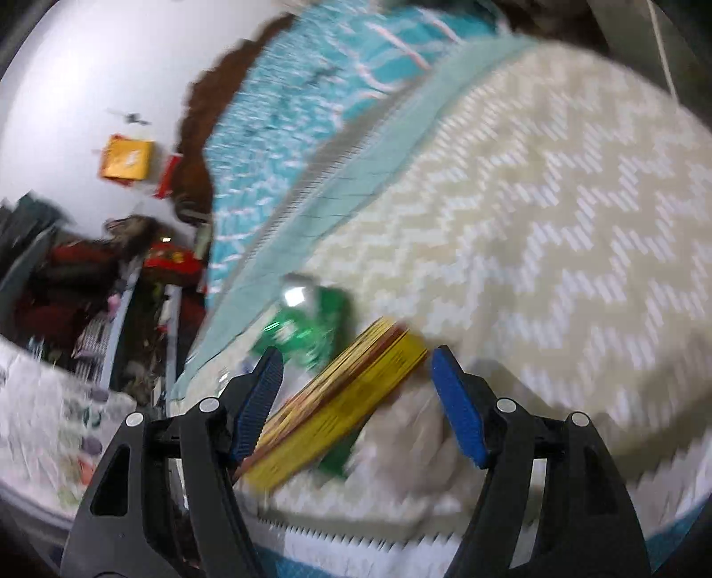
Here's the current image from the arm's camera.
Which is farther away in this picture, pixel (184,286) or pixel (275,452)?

pixel (184,286)

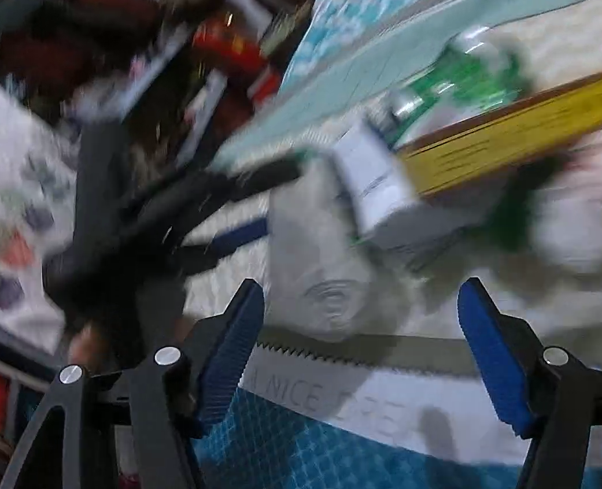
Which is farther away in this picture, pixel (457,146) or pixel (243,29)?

pixel (243,29)

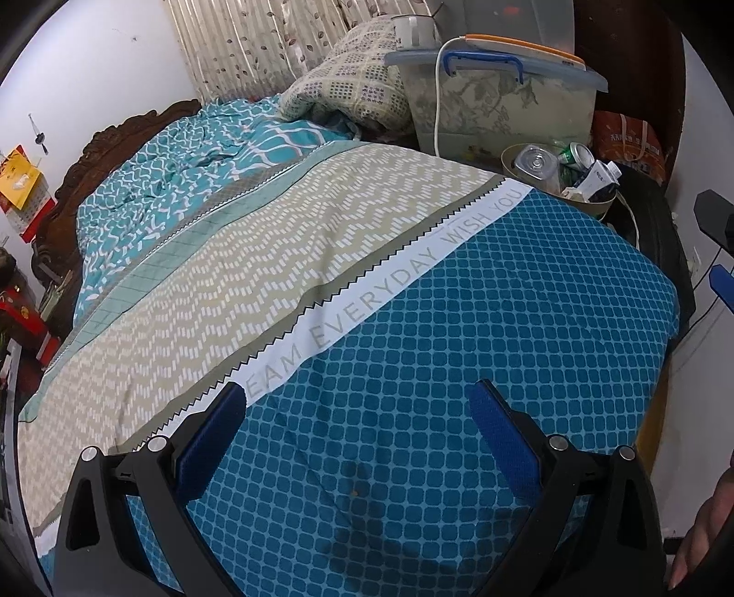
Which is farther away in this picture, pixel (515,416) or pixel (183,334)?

pixel (183,334)

